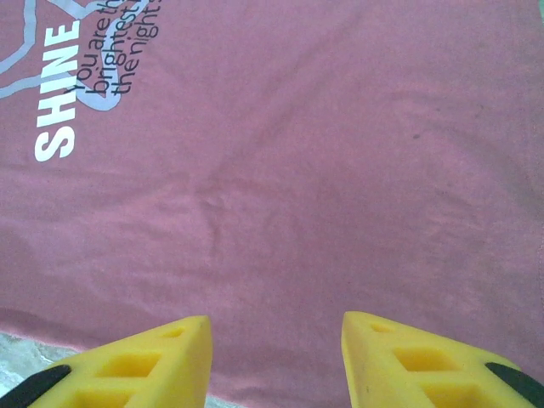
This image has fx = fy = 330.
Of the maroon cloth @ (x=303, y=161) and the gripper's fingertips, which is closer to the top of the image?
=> The maroon cloth @ (x=303, y=161) is closer to the top edge than the gripper's fingertips.
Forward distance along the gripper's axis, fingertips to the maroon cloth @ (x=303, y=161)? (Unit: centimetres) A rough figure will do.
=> 14 cm or so.
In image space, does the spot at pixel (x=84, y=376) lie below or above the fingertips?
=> In the picture, the spot at pixel (x=84, y=376) is below the fingertips.
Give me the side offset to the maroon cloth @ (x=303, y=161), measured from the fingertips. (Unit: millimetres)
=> 19 mm to the right, roughly.
